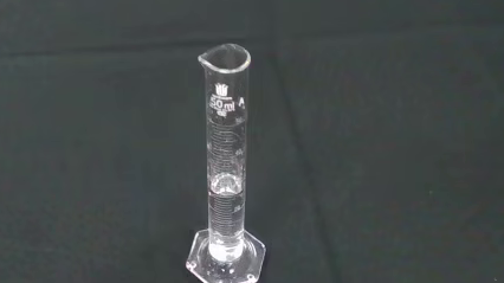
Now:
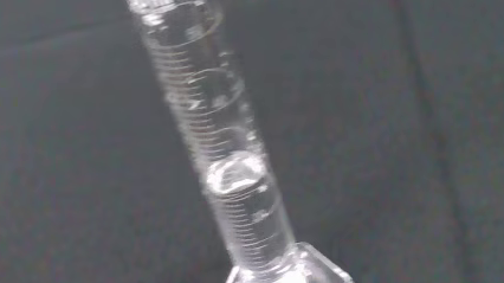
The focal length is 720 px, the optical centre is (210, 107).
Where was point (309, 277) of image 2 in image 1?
[243, 244]
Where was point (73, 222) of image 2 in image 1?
[78, 202]
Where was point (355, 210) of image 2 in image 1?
[263, 206]
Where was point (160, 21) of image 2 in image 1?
[225, 114]
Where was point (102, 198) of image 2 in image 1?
[95, 188]
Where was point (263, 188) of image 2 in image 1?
[241, 195]
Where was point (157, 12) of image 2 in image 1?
[225, 111]
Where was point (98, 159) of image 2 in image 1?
[87, 160]
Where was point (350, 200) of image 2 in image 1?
[260, 200]
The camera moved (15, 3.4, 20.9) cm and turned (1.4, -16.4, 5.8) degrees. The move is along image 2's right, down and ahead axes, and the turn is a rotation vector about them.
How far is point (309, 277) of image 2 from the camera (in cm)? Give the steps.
In image 1: (243, 244)
Lens distortion: small
Without the rotation = (243, 244) rotated by (-1.4, 16.4, -5.8) degrees = (475, 256)
Parallax in x = 475 - 309 = 166 px
Pixels from centre = 475 - 210 = 265 px
Depth = (focal length · move right - pixels from centre · move ahead) / parallax = (720 · 15 - 265 · 20.9) / 166 = (10800 - 5538.5) / 166 = 5261.5 / 166 = 31.7 cm
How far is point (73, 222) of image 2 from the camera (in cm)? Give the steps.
In image 1: (78, 202)
Lens distortion: small
Without the rotation = (78, 202) rotated by (-1.4, 16.4, -5.8) degrees = (297, 221)
Parallax in x = 297 - 73 = 224 px
Pixels from centre = 297 - 210 = 87 px
Depth = (focal length · move right - pixels from centre · move ahead) / parallax = (720 · 15 - 87 · 20.9) / 224 = (10800 - 1818.3) / 224 = 8981.7 / 224 = 40.1 cm
